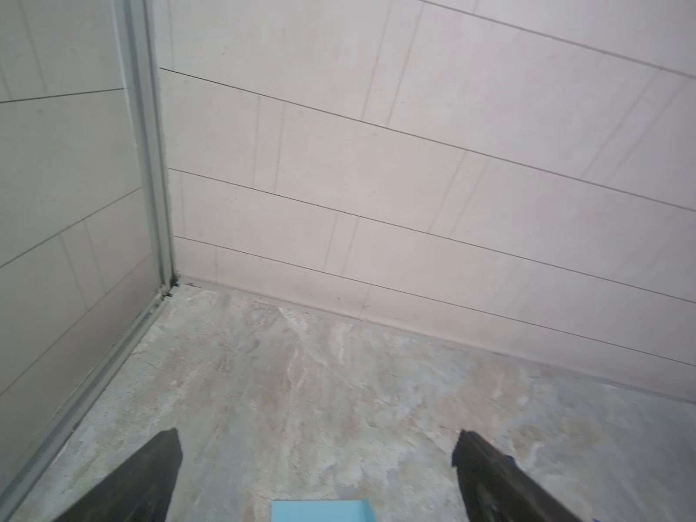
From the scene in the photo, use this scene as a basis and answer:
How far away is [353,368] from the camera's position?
49.4 centimetres

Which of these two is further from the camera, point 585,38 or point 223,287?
point 223,287

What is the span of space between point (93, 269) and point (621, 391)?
3.243ft

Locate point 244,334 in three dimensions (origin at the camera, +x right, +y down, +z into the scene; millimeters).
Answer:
(-182, 120, 482)

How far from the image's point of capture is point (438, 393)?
0.505 m

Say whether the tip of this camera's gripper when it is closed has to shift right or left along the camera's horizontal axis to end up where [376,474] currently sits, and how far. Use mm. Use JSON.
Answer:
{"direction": "right", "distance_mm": 47}

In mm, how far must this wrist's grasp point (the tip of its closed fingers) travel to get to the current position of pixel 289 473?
319

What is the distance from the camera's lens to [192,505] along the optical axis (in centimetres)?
28.5

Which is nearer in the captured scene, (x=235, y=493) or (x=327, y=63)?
(x=235, y=493)

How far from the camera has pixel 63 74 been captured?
0.961ft

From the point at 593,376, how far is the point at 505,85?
591mm

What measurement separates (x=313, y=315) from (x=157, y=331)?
10.71 inches

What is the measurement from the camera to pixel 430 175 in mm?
479

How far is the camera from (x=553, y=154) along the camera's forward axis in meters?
0.465

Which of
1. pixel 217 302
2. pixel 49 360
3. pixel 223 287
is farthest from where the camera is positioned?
pixel 223 287

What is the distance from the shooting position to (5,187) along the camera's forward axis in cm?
25.2

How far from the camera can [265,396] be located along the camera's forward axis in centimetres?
40.8

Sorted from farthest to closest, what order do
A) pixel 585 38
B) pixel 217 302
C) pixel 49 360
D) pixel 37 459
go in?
pixel 217 302 → pixel 585 38 → pixel 49 360 → pixel 37 459

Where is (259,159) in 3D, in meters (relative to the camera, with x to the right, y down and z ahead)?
(-0.147, -0.150, 0.464)

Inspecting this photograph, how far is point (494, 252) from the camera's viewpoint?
54.8cm

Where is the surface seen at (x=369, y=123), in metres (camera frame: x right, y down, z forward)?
(0.027, -0.186, 0.441)

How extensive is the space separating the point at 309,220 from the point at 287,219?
1.57 inches

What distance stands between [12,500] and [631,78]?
843mm

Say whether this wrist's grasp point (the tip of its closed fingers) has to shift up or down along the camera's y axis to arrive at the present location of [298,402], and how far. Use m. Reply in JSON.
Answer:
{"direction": "down", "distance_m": 0.141}

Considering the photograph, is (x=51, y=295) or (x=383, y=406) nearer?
(x=51, y=295)

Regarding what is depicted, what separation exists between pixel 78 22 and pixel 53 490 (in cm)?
46.8

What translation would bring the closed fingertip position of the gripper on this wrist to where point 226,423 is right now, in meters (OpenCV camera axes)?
(-0.151, 0.147, 0.271)
